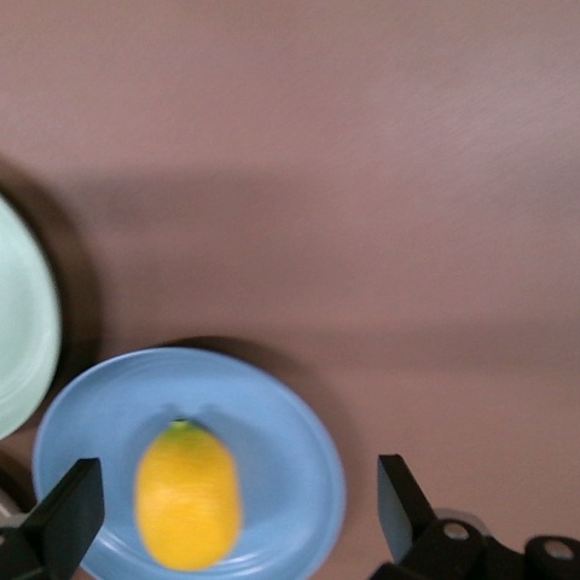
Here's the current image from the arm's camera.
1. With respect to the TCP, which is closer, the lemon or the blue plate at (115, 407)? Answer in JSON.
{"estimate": "lemon"}
